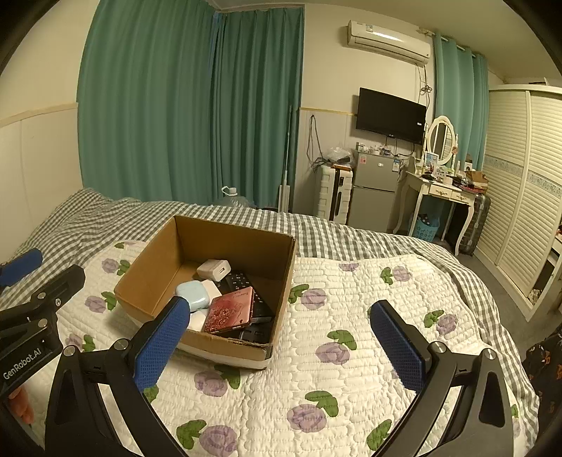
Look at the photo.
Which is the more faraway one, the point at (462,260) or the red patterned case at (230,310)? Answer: point at (462,260)
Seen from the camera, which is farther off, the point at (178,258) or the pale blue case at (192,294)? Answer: point at (178,258)
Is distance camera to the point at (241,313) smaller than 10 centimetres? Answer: nope
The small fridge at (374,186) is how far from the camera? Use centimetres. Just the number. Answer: 170.8
